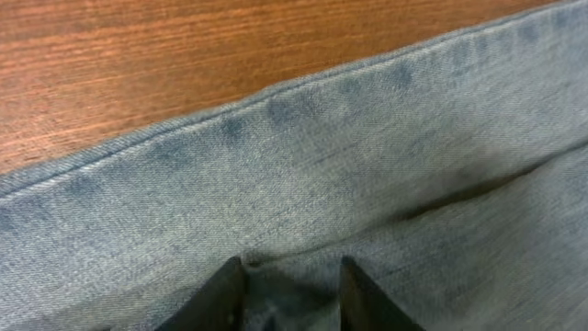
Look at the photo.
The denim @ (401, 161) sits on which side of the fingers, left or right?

right

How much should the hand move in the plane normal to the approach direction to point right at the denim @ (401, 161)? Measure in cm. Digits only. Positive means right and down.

[4.2, -2.4]

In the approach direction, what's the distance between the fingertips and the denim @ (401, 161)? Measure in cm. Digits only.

3.3

